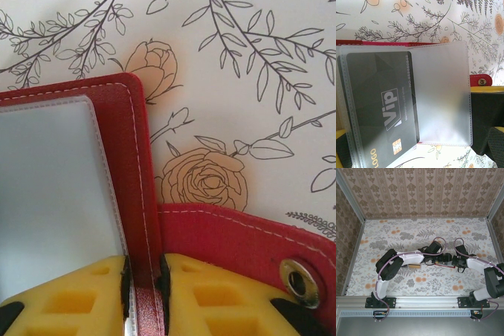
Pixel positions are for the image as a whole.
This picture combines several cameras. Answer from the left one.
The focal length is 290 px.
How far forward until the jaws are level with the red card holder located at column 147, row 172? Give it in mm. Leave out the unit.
11
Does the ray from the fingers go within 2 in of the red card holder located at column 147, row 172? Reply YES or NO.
YES
